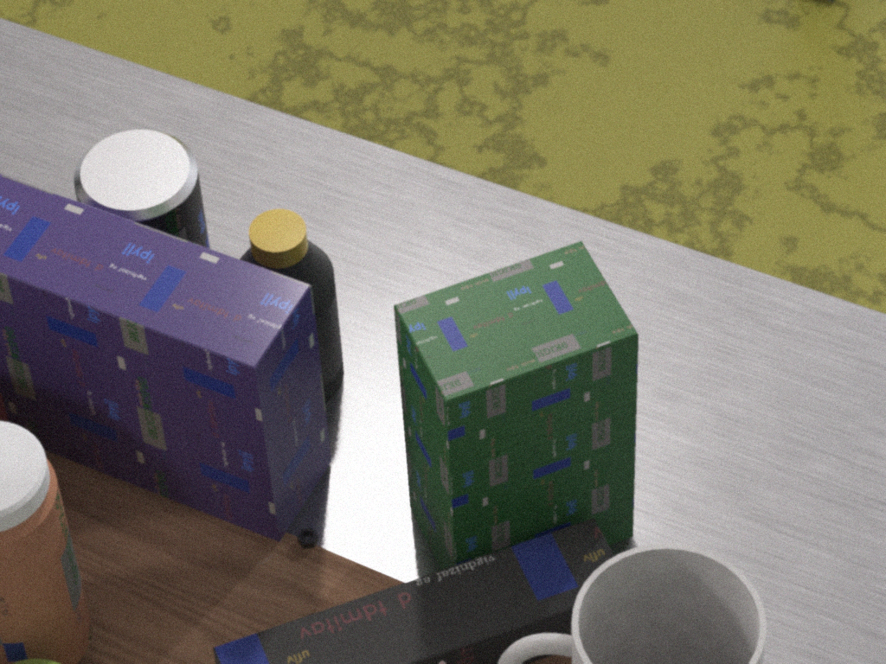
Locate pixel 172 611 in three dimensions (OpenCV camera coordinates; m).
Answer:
(-0.140, 0.145, 1.445)

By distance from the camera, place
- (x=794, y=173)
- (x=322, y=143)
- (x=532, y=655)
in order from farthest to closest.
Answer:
(x=794, y=173) → (x=322, y=143) → (x=532, y=655)

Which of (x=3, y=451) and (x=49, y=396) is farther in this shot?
(x=49, y=396)

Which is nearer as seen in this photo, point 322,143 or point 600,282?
point 600,282

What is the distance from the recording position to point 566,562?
1.41 meters

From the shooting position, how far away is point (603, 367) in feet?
4.41

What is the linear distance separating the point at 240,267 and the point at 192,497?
5.81 inches

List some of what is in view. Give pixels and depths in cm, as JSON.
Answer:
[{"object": "box", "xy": [518, 405], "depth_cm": 133.9}]

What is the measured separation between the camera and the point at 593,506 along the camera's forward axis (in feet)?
4.69

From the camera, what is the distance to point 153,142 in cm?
149.2

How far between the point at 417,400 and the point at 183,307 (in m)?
0.12

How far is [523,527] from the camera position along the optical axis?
1418mm

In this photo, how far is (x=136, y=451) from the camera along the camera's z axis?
1.47 m

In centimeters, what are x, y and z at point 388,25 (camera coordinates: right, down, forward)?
(-5.8, -33.0, 300.5)

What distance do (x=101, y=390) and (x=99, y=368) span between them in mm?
19

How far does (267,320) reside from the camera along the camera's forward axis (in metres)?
1.38

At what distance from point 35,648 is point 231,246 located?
12.24 inches

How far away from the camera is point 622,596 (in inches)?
53.27
